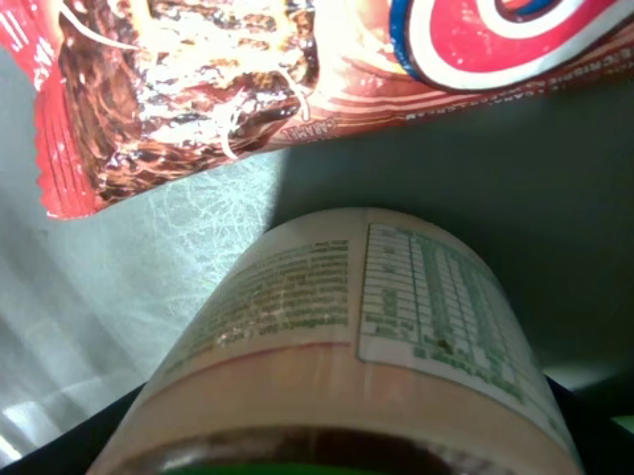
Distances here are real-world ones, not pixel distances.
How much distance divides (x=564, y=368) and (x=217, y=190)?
9.1 cm

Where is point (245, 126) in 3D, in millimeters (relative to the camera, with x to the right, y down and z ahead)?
(-12, -19, 73)

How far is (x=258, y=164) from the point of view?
0.092 m

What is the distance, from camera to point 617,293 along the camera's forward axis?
0.088 metres

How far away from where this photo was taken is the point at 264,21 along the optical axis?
65mm

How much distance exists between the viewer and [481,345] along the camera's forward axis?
6.4cm

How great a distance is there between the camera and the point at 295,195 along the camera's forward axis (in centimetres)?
9.4

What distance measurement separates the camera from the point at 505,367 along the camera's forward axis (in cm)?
6.3

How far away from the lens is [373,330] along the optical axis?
0.061 metres

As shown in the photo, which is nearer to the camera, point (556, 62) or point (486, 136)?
point (556, 62)

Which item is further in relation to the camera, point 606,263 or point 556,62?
point 606,263

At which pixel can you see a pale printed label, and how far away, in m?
(357, 329), 0.061 m

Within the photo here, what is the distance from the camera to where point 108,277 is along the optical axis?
113mm

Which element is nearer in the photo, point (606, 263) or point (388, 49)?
point (388, 49)

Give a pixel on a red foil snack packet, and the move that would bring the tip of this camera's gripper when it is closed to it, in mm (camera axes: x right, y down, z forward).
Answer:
(238, 79), offset (-18, -59, -26)

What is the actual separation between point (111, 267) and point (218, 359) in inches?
2.45

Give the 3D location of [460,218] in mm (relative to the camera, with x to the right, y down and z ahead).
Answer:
(30, -4, 88)

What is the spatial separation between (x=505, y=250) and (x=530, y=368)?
0.095ft

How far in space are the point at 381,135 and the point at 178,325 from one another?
0.238ft
